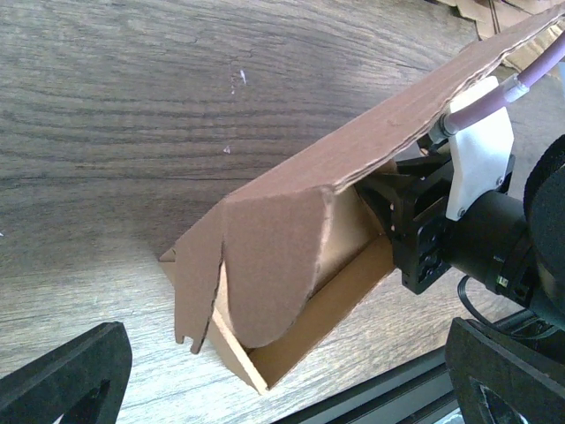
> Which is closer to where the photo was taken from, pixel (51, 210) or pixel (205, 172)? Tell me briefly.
Pixel (51, 210) is nearer the lens.
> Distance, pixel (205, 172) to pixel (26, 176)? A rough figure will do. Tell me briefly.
About 10 centimeters apart.
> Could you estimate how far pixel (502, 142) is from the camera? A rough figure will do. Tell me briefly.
The camera is 20 centimeters from pixel (502, 142).
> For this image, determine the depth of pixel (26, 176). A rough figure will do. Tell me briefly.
Approximately 19 centimeters.
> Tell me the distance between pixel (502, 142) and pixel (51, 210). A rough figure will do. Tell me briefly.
That's roughly 27 centimeters.
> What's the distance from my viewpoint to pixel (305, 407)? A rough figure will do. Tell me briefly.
26 centimeters.
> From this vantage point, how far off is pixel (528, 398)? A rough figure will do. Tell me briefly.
I'd say 6 centimeters.
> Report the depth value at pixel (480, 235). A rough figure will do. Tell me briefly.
I'd estimate 20 centimeters.
